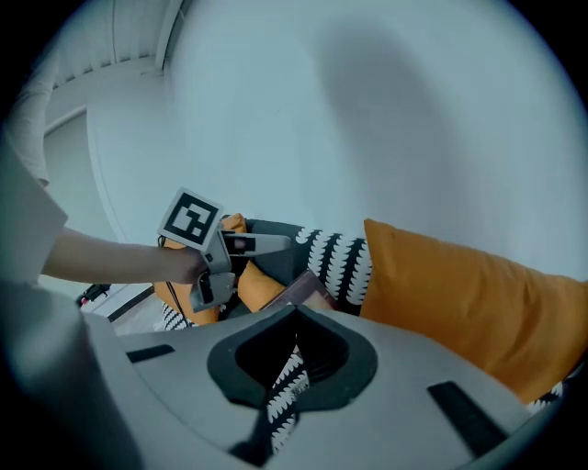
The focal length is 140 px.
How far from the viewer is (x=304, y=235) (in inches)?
16.10

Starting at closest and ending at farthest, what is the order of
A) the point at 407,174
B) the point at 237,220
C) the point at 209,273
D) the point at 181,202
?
the point at 181,202
the point at 209,273
the point at 407,174
the point at 237,220

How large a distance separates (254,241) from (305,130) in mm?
305

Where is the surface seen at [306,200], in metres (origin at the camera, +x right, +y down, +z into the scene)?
(0.036, -0.104, 0.399)

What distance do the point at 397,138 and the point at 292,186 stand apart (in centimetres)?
29.8

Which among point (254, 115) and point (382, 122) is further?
point (254, 115)

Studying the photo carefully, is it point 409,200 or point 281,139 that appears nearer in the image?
point 409,200

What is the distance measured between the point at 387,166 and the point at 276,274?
0.462m

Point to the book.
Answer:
(298, 288)

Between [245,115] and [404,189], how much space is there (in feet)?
1.803

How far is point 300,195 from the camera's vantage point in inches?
16.01

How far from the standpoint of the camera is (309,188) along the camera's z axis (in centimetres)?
37.7

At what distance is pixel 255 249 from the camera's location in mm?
214

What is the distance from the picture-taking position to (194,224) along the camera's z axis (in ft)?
0.463

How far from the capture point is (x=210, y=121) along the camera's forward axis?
548mm

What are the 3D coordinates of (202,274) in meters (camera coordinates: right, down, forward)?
(-0.127, 0.053, 0.169)

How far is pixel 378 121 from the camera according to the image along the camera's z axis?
199mm

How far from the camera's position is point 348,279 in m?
0.314
